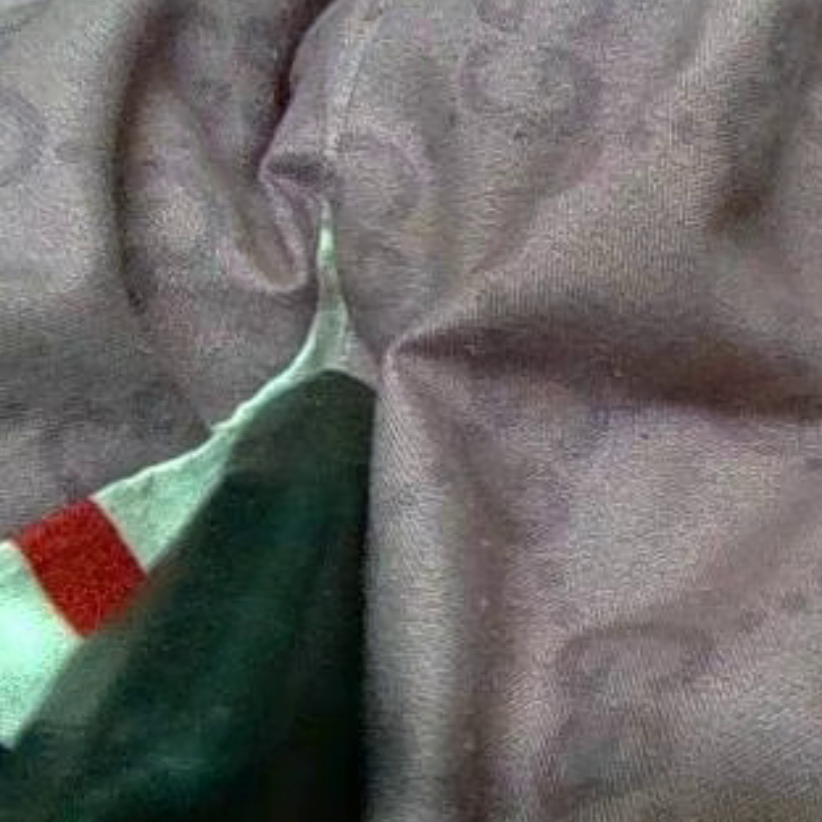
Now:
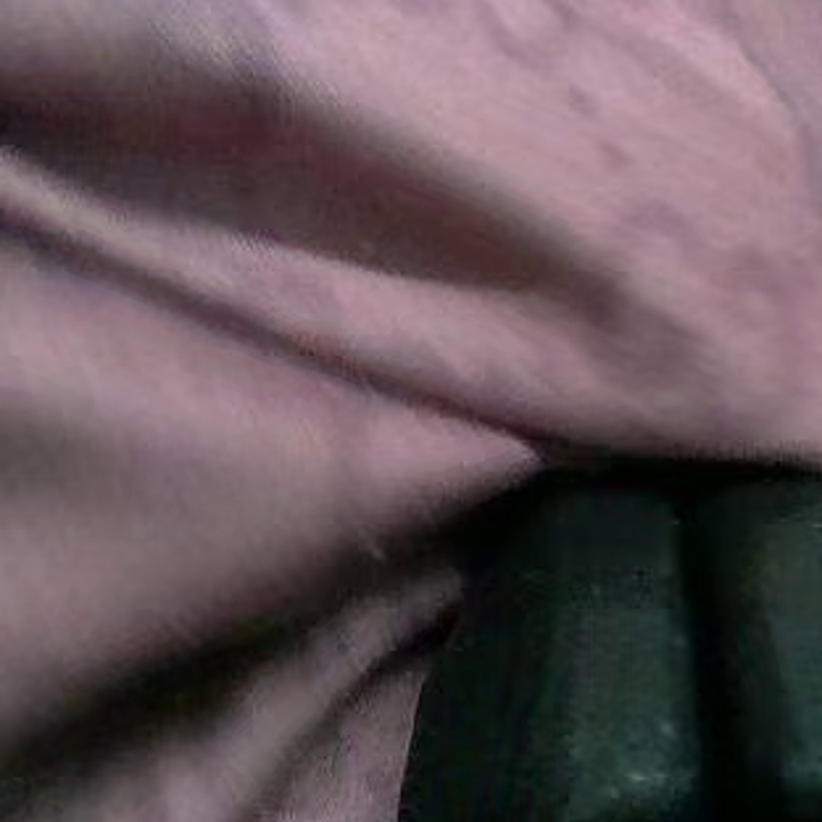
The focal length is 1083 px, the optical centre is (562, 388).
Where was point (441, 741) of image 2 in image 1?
on the gripper
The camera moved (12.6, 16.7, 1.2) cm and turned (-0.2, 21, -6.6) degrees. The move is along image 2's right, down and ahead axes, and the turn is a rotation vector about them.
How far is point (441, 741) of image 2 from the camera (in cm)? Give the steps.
In image 1: it moves with the camera, so can't triangulate
Depth by eye ≈ 6.1 cm
